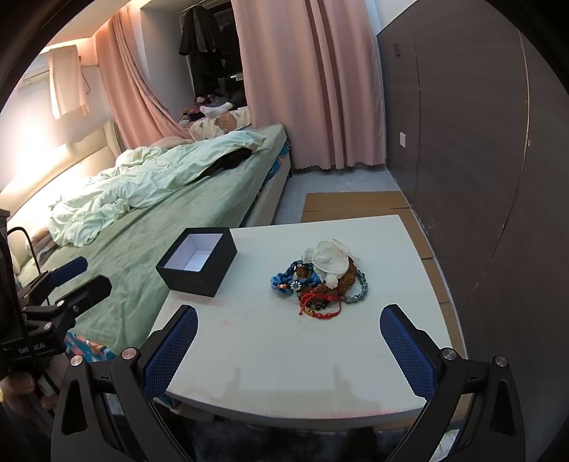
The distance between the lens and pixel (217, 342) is 10.6in.
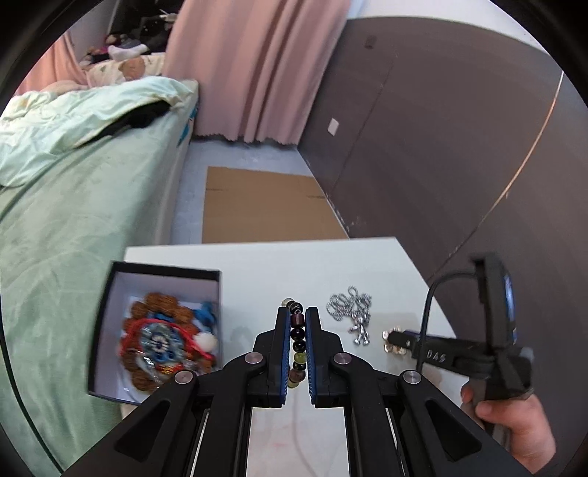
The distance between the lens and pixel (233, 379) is 2.3in.
